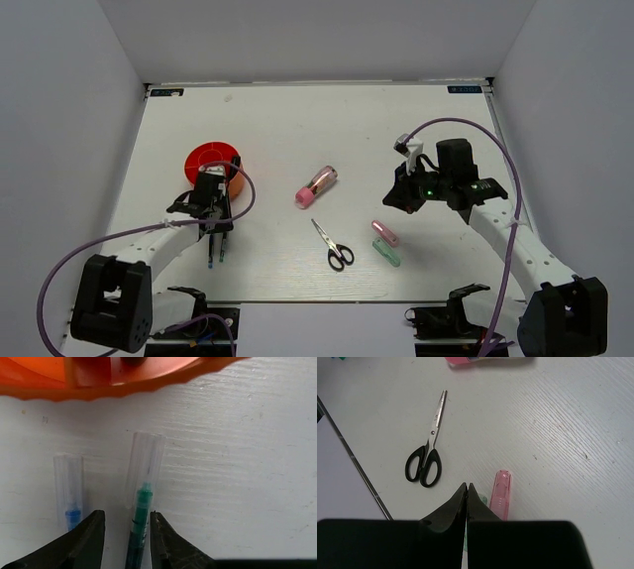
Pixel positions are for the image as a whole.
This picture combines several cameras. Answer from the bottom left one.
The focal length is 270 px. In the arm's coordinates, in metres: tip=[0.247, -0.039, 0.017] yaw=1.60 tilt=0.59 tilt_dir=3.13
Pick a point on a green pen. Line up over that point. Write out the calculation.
Green pen: at (136, 553)
Going straight down, the gripper lands at: (126, 510)
Error right in the picture ≈ 0.005 m
Error up in the picture ≈ -0.024 m
Picture right, in the arm's axes = (cos(yaw), sin(yaw)) = (cos(1.60), sin(1.60)) = (-0.029, 1.000)
Picture up, in the arm's axes = (-sin(yaw), cos(yaw)) = (-1.000, -0.029)
Move = error right · picture right + error up · picture up = 0.005 · (-0.029, 1.000) + (-0.024) · (-1.000, -0.029) = (0.024, 0.006) m
Goal = tip + move = (0.247, -0.039) + (0.024, 0.006) = (0.271, -0.033) m
Distance to move = √(0.024² + 0.006²) = 0.025 m
Already lined up (within 0.02 m)? 0.025 ≥ 0.02, so no
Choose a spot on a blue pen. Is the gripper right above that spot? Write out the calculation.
Blue pen: at (69, 494)
Going straight down, the gripper lands at: (126, 510)
Error right in the picture ≈ -0.033 m
Error up in the picture ≈ 0.010 m
Picture right, in the arm's axes = (cos(yaw), sin(yaw)) = (cos(1.60), sin(1.60)) = (-0.029, 1.000)
Picture up, in the arm's axes = (-sin(yaw), cos(yaw)) = (-1.000, -0.029)
Move = error right · picture right + error up · picture up = -0.033 · (-0.029, 1.000) + 0.010 · (-1.000, -0.029) = (-0.009, -0.033) m
Goal = tip + move = (0.247, -0.039) + (-0.009, -0.033) = (0.238, -0.072) m
Distance to move = √((-0.009)² + (-0.033)²) = 0.034 m
Lined up (within 0.02 m)? 0.034 ≥ 0.02, so no
